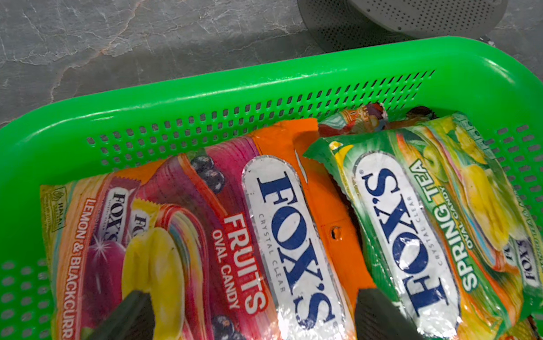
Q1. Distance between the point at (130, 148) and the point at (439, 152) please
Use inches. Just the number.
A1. 8.0

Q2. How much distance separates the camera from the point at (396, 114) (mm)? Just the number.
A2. 260

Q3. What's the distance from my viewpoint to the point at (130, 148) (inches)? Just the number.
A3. 7.0

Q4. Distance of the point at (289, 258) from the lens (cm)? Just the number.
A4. 16.6

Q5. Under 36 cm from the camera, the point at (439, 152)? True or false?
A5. true

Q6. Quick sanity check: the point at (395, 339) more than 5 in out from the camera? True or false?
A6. false

